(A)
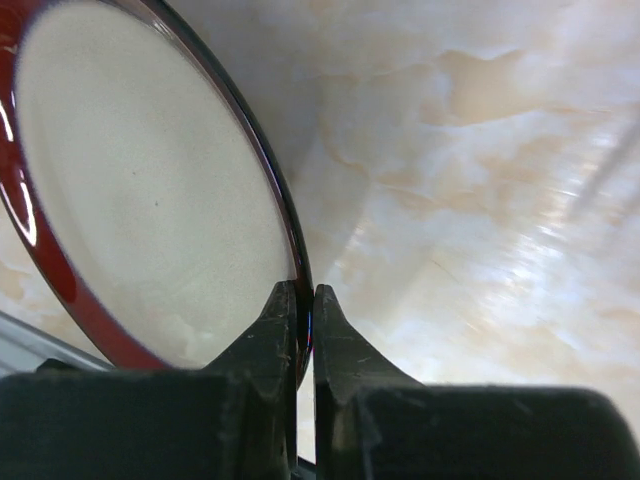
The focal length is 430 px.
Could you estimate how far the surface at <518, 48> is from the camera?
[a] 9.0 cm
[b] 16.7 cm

b

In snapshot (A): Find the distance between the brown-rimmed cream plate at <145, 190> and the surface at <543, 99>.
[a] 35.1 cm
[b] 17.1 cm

b

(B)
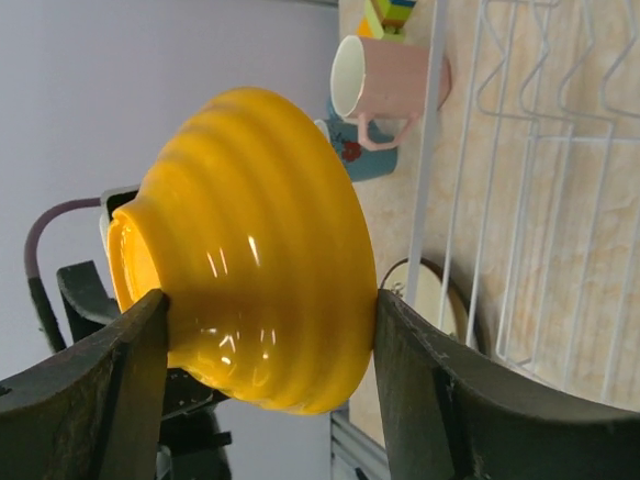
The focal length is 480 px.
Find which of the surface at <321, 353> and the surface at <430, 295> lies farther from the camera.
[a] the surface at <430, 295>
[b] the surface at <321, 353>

a

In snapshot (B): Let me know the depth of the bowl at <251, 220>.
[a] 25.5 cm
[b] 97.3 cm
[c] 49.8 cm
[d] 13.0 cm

d

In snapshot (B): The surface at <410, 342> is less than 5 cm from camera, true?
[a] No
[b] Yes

a

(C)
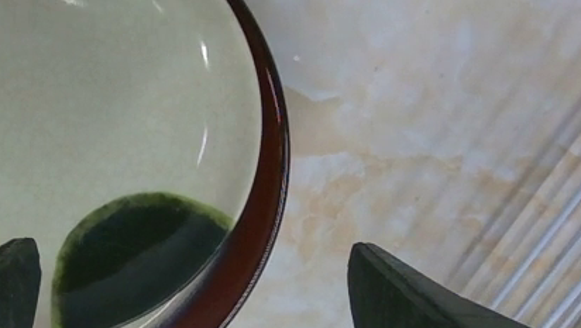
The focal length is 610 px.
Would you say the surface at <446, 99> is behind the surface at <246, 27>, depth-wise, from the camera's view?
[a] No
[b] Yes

b

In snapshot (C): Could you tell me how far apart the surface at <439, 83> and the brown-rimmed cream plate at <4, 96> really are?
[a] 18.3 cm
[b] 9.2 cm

a

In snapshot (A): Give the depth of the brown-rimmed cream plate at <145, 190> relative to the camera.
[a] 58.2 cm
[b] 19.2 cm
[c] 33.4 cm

b

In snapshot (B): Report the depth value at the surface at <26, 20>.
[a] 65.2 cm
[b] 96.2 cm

a

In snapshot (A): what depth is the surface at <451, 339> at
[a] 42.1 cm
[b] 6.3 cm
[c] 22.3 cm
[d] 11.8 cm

c

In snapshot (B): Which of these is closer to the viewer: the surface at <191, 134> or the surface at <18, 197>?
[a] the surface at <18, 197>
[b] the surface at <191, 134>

b

